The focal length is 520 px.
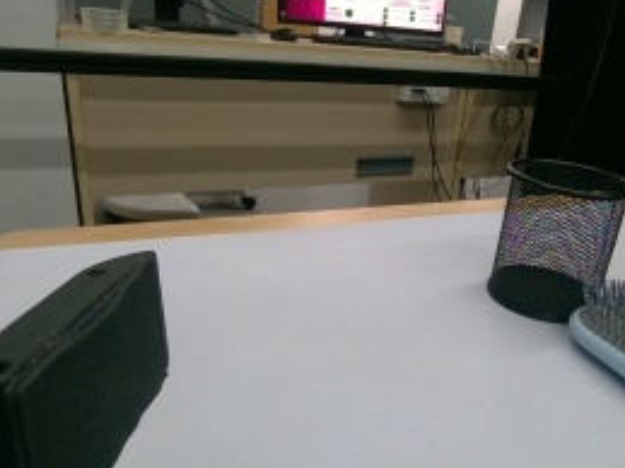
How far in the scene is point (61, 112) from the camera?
130.8 cm

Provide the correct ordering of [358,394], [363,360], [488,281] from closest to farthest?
[358,394] < [363,360] < [488,281]

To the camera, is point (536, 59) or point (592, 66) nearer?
point (592, 66)

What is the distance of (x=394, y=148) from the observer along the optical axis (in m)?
1.702

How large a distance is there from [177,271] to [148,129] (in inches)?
44.11

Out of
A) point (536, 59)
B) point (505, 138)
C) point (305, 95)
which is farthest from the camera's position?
point (505, 138)

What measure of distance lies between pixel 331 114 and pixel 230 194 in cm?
90.4

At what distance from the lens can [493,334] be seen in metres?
0.339

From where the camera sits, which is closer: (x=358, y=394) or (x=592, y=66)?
(x=358, y=394)

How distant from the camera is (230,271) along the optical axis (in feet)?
1.333

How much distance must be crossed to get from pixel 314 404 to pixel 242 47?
1281 millimetres

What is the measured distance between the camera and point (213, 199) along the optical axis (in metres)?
2.341

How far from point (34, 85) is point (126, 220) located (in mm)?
833

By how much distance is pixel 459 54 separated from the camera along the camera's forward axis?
177.2cm

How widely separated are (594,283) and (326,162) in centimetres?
133.3

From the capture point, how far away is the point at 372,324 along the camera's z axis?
0.345 m

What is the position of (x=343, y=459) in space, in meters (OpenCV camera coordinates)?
(0.014, 0.102, 0.234)

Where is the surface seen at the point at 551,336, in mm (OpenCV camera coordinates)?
(161, 69, 340)

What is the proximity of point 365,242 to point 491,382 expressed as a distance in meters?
0.209

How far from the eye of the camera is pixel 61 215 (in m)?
1.398

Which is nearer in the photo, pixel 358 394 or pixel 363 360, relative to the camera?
pixel 358 394

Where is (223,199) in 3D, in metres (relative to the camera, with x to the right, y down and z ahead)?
(-0.390, -0.155, 2.359)

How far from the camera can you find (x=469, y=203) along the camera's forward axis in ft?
2.169
